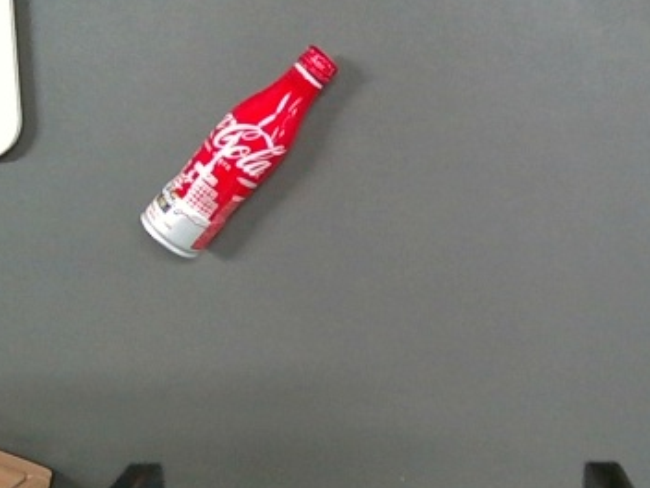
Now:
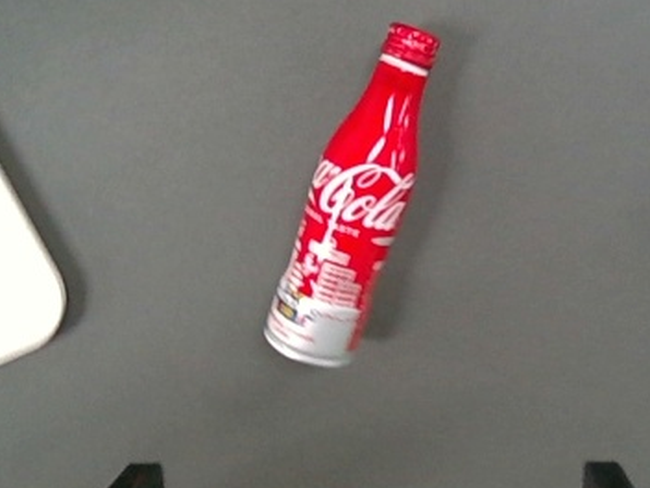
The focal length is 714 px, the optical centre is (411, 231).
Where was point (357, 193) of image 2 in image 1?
[240, 141]
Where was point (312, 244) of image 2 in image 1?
[198, 164]
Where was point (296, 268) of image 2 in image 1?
[181, 177]
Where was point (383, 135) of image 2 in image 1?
[274, 114]
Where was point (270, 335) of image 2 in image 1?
[144, 215]
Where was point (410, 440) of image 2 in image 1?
[214, 341]
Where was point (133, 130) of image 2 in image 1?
[117, 43]
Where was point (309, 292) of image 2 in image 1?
[181, 195]
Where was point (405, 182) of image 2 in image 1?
[275, 149]
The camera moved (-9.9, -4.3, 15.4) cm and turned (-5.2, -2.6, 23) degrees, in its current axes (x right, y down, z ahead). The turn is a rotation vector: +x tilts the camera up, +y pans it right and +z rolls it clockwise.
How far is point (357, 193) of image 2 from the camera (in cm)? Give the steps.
Match in image 1: (240, 141)
Lens distortion: small
Corrected for the turn = (240, 141) rotated by (5.2, 2.6, -23) degrees = (237, 145)
Parallax in x = 237 − 357 = -120 px
Pixels from centre = 237 − 411 = -174 px
Depth = (focal length × move right − pixels from centre × move ahead) ÷ parallax = (714 × (-9.9) − (-174) × 15.4) ÷ (-120) = (-7068.6 − (-2679.6)) ÷ (-120) = -4389 ÷ (-120) = 36.6 cm
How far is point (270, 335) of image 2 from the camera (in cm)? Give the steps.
Match in image 1: (144, 215)
Lens distortion: small
Corrected for the turn = (144, 215) rotated by (5.2, 2.6, -23) degrees = (182, 250)
Parallax in x = 182 − 270 = -88 px
Pixels from centre = 182 − 411 = -229 px
Depth = (focal length × move right − pixels from centre × move ahead) ÷ parallax = (714 × (-9.9) − (-229) × 15.4) ÷ (-88) = (-7068.6 − (-3526.6)) ÷ (-88) = -3542 ÷ (-88) = 40.2 cm
